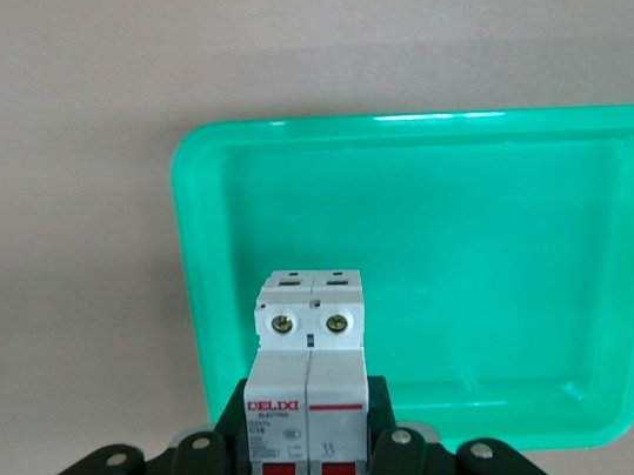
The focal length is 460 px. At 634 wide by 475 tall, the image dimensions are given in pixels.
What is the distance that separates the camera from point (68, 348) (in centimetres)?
37.4

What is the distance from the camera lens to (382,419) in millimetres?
129

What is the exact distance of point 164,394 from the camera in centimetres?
38.5

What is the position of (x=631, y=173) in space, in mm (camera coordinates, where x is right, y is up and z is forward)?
(221, 45, 306)

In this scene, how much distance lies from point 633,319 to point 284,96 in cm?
29.9

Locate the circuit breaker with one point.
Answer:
(312,388)

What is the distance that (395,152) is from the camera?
1.023ft

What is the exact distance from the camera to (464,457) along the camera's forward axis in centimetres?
10.5

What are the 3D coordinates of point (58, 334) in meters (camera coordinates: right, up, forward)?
(-0.205, -0.077, 0.370)

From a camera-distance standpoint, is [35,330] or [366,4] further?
[35,330]

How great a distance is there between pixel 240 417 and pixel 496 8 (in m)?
0.28

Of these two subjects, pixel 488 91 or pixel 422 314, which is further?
pixel 422 314

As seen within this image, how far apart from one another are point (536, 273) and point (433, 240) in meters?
0.09

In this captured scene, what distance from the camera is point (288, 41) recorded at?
29.4 centimetres

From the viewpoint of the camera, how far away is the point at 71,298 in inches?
14.16

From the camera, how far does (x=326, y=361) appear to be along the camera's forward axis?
146mm

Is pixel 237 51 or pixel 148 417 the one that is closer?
pixel 237 51

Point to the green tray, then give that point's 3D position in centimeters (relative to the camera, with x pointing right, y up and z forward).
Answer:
(199, 187), at (-7.6, 3.3, 30.2)

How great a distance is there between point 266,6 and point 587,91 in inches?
8.64
